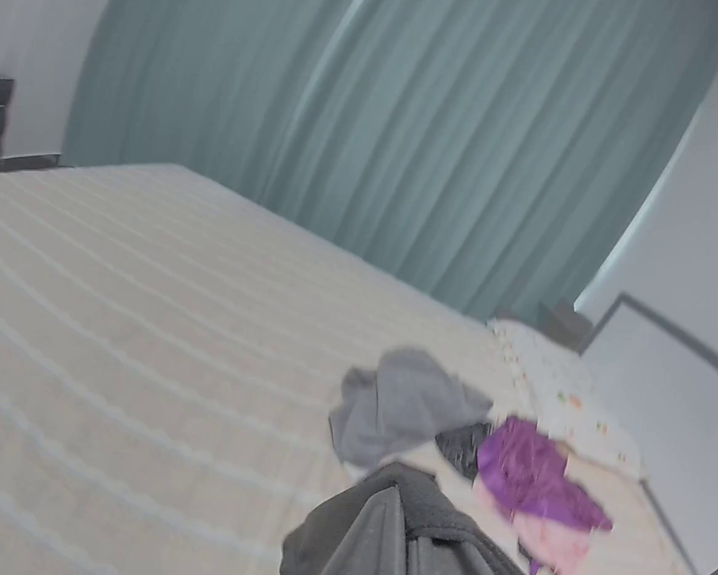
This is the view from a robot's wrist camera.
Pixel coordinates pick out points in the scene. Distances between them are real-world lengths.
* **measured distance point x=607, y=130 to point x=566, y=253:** 0.66 m.
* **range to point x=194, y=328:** 0.49 m.
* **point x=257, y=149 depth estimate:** 1.56 m.
